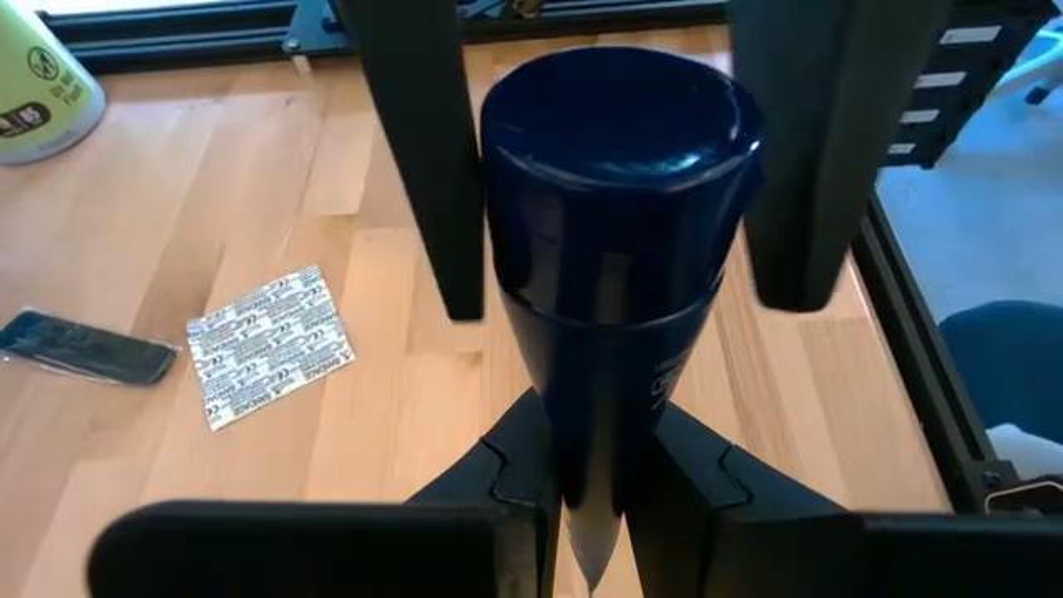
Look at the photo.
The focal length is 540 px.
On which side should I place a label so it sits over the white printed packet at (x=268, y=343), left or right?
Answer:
Left.
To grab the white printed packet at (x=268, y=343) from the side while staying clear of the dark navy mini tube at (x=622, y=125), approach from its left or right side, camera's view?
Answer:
Left.
